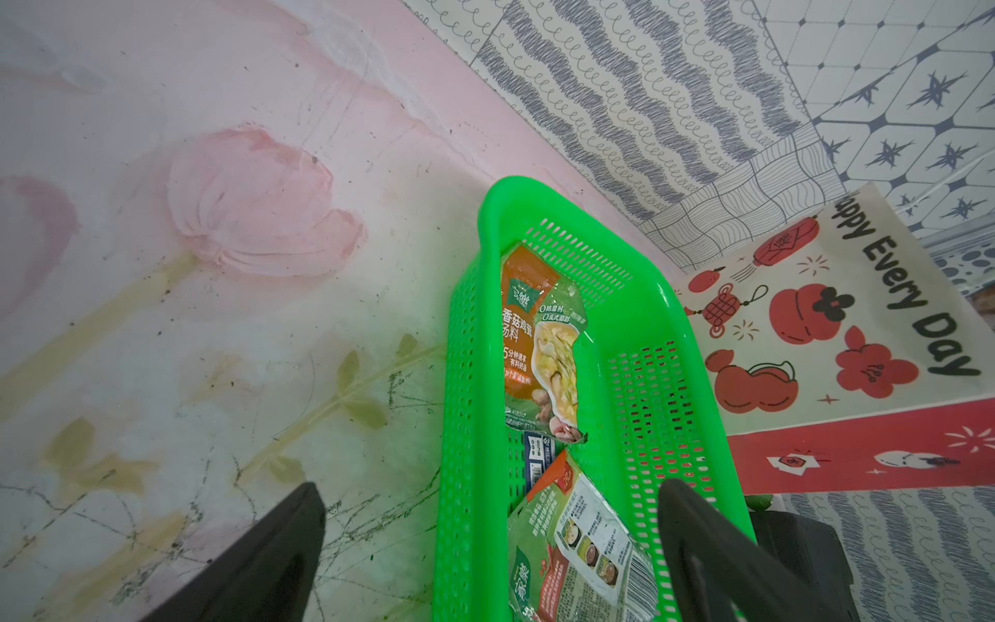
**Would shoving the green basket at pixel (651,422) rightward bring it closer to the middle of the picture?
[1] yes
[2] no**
2

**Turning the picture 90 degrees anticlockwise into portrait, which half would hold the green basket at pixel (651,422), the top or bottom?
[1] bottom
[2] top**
2

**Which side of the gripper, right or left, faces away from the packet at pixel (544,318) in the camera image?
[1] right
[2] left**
2

